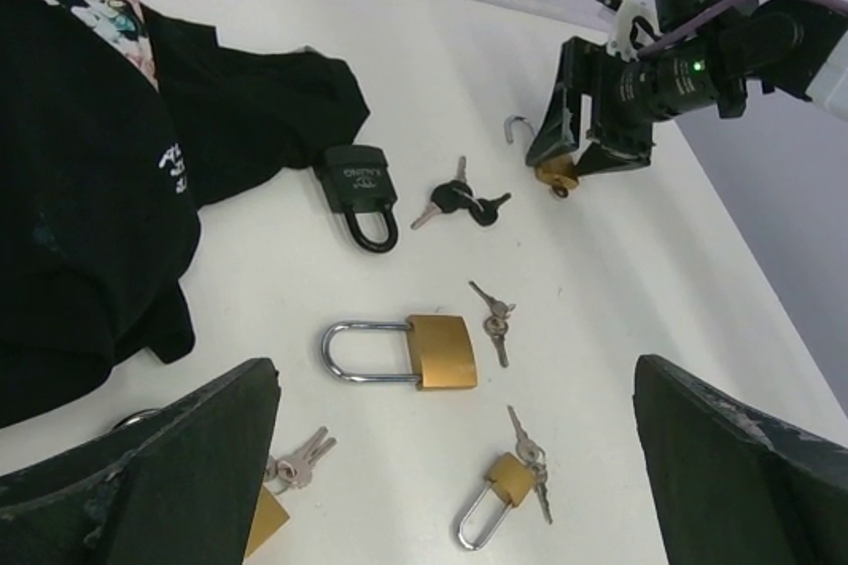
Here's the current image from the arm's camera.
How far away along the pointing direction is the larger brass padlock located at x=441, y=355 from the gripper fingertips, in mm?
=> 168 mm
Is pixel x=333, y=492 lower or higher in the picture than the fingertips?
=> lower
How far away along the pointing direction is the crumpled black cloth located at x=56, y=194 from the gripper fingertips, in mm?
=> 127 mm
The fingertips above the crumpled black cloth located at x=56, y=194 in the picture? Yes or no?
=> no
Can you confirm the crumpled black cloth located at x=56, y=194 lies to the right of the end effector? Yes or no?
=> no
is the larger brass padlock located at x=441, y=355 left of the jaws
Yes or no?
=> yes
